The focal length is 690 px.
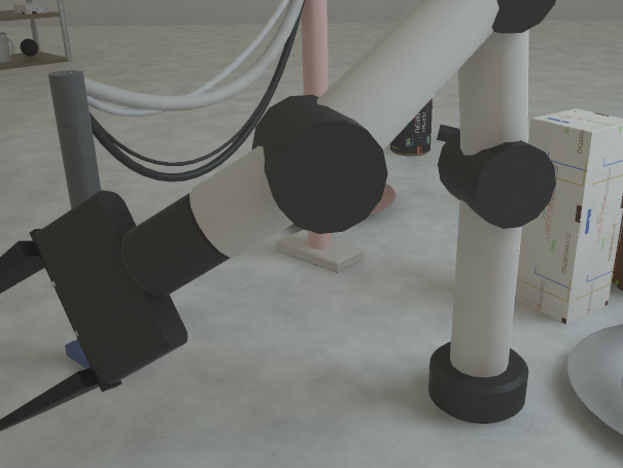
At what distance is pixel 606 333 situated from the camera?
64.1cm

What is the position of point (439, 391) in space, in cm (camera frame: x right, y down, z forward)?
(10.4, 12.7, 55.7)

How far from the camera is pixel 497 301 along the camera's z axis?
0.52 metres

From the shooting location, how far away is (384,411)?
567 millimetres

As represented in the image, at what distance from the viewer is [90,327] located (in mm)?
417

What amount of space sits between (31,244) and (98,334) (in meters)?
0.07

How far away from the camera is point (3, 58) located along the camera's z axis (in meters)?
2.28

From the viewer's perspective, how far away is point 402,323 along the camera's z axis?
69.8 centimetres

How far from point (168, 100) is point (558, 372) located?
1.396ft

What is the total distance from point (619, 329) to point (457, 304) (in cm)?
21.0

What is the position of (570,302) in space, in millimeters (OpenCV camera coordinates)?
(257, 68, 677)

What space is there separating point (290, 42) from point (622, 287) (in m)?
0.44

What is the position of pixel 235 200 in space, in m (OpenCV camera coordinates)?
(-0.041, -0.018, 0.376)

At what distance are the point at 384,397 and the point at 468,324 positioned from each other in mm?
104

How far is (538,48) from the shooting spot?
243.8 centimetres

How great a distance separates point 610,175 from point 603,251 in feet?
0.27

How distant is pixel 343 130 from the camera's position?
0.35 meters

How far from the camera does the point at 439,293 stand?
2.478ft
